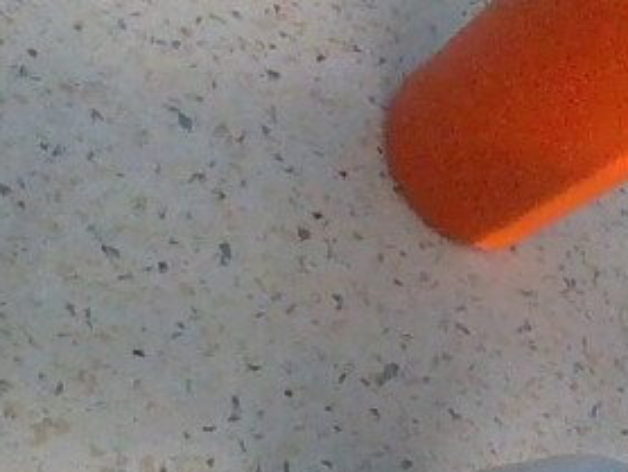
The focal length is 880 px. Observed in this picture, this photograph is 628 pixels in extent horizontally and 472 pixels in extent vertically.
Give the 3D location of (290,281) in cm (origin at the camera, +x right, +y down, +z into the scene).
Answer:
(-0.5, 1.0, 20.6)

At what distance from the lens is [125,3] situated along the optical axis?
0.21 metres

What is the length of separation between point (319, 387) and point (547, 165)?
0.233ft

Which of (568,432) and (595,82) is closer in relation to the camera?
(595,82)

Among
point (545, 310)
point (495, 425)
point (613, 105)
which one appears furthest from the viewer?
point (545, 310)

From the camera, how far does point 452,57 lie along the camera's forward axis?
8.11 inches

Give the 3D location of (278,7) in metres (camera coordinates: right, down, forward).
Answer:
(-0.008, -0.058, 0.233)

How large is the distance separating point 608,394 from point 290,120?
114mm

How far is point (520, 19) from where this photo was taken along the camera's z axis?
18.3 centimetres

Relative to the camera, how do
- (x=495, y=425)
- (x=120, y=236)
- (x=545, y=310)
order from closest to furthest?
(x=120, y=236)
(x=495, y=425)
(x=545, y=310)

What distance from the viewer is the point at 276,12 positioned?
0.23 m

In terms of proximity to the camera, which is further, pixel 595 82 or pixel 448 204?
pixel 448 204

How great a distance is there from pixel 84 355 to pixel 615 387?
141mm

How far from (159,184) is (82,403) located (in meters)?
0.05

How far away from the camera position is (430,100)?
8.37 inches

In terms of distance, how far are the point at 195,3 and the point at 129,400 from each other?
9.8 cm

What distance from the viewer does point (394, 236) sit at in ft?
0.73

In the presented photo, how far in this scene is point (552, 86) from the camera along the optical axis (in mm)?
178

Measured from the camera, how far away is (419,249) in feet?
0.74

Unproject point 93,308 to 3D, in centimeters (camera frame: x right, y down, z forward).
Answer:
(-4.3, 1.5, 18.5)

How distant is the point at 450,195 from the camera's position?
0.21 meters

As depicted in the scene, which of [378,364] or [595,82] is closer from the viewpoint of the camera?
[595,82]
